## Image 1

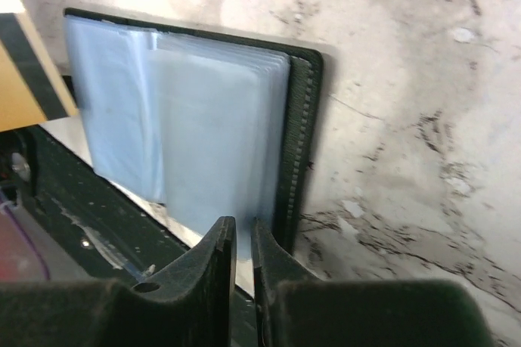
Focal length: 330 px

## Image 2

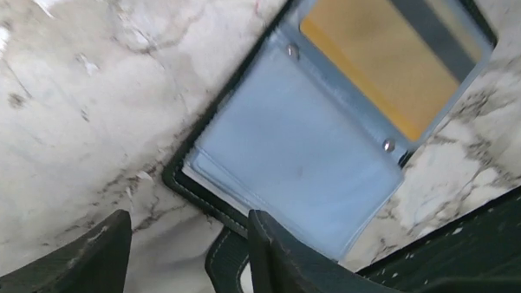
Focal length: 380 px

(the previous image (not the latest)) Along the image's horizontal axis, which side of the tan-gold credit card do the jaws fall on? right
